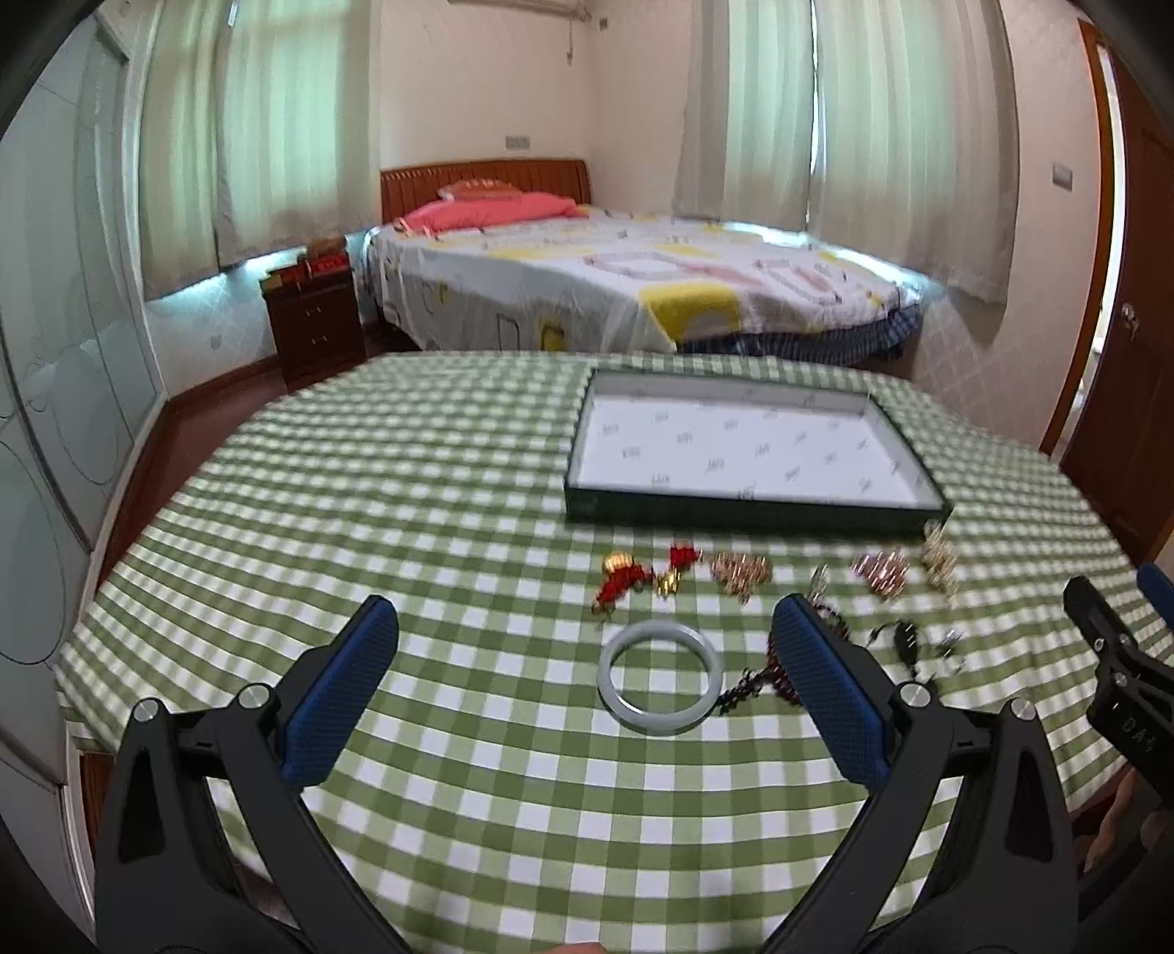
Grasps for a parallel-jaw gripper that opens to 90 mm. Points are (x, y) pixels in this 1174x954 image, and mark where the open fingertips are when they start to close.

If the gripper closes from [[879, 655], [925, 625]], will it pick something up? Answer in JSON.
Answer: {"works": true}

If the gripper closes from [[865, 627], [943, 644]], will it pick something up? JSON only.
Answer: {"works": true}

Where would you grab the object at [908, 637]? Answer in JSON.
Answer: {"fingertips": [[886, 650], [922, 633]]}

